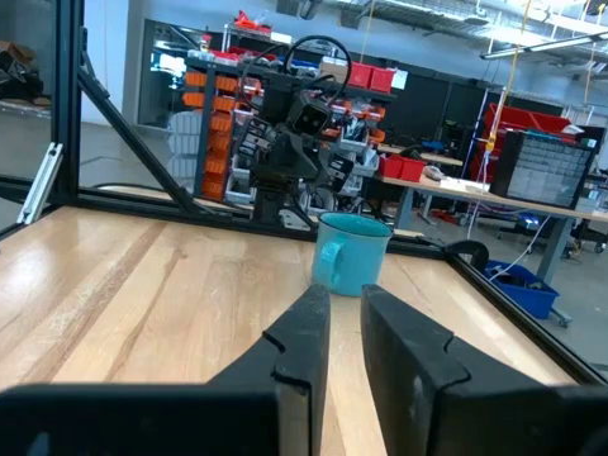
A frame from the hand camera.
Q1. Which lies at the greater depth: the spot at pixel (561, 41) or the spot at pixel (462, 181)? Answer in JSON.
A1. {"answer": "spot at pixel (561, 41)"}

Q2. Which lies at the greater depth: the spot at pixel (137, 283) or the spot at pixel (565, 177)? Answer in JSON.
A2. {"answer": "spot at pixel (565, 177)"}

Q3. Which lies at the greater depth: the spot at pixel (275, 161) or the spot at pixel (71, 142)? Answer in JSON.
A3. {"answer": "spot at pixel (71, 142)"}

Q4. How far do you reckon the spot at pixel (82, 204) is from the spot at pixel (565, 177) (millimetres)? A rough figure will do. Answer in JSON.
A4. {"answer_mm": 2610}

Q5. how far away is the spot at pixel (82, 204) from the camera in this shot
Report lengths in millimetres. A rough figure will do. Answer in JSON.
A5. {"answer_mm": 718}

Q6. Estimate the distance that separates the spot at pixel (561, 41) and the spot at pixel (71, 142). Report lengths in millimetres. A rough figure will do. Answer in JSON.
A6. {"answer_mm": 5361}

